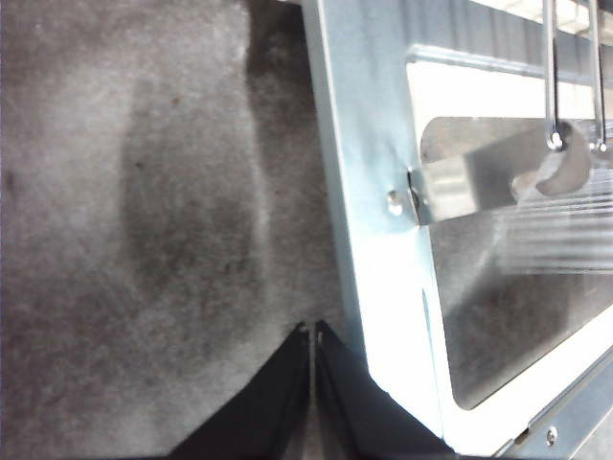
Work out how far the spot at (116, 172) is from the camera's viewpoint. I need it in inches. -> 4 in.
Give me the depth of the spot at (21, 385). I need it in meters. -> 0.10 m.
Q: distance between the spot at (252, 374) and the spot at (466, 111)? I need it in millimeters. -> 130 mm.
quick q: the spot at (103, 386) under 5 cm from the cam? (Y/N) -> N.
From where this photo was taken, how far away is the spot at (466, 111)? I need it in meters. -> 0.18 m.
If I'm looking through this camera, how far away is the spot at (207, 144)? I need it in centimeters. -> 13 cm.
